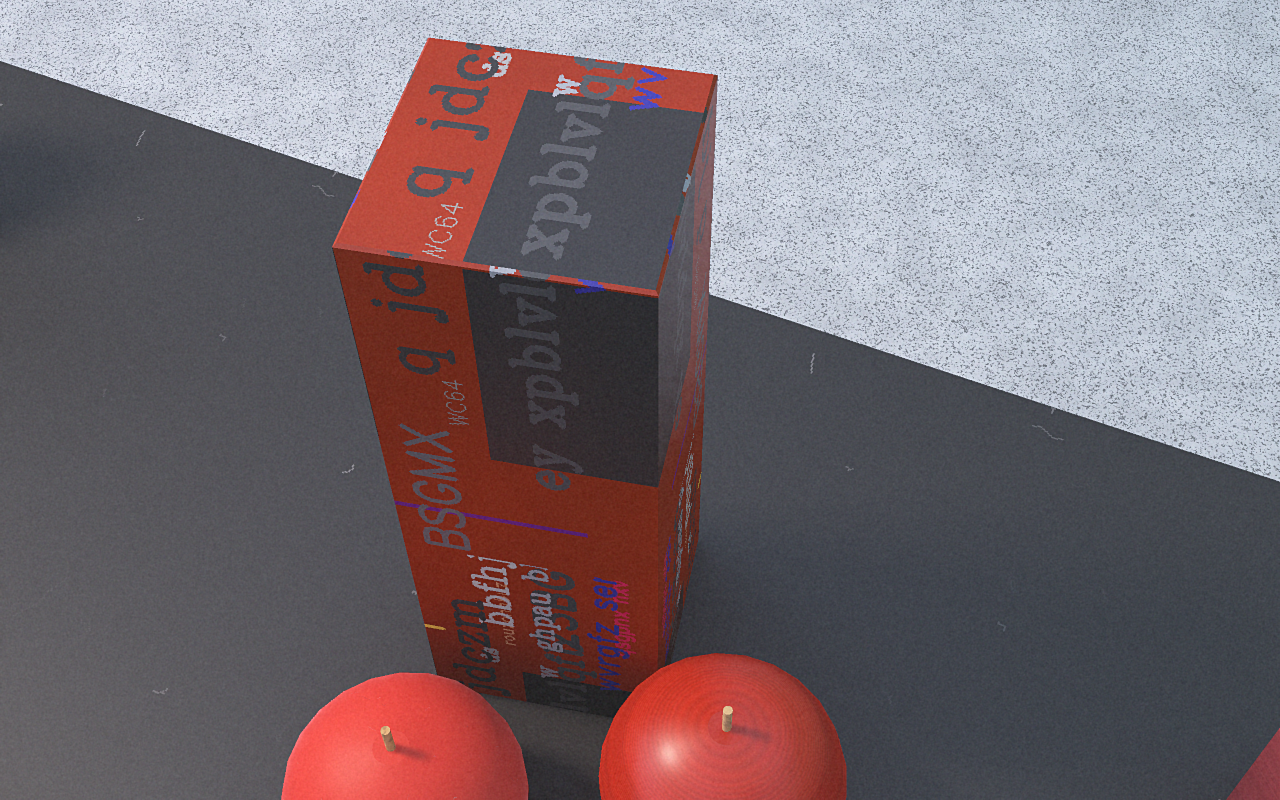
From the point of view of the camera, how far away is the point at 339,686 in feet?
1.558

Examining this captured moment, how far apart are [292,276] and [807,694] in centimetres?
28.0

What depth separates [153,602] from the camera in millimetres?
494

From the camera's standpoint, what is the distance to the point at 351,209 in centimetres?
32.2

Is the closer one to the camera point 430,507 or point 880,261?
point 430,507

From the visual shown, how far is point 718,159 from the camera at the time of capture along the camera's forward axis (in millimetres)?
1549

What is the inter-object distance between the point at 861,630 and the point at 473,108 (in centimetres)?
23.0

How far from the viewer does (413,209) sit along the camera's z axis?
322 mm

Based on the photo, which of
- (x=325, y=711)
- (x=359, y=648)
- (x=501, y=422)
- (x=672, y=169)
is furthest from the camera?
(x=359, y=648)

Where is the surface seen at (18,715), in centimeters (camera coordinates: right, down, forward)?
(-19.5, 9.9, 47.0)

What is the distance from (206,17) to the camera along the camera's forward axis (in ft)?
5.572

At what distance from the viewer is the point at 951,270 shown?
145.0 centimetres

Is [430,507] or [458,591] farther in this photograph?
[458,591]

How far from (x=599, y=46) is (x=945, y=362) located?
56.0 cm

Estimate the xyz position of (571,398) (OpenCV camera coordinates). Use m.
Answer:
(-0.016, 0.000, 0.341)

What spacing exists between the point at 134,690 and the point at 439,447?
0.571ft

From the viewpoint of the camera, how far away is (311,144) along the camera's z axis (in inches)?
61.71

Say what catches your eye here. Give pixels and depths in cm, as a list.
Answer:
- box (540, 358): 33.1 cm
